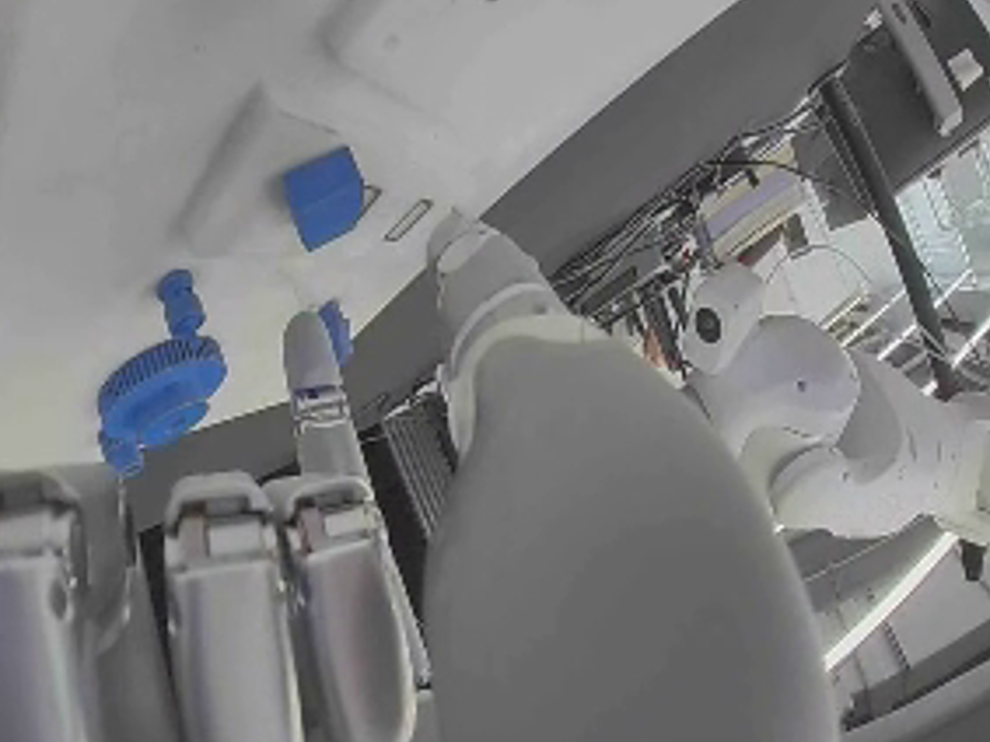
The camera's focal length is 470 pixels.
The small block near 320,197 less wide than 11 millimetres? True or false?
False

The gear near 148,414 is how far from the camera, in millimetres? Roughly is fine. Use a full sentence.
The distance from the camera to the gear near 148,414 comes out to 181 millimetres.

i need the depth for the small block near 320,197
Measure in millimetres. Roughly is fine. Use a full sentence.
The camera sees the small block near 320,197 at a depth of 127 millimetres.

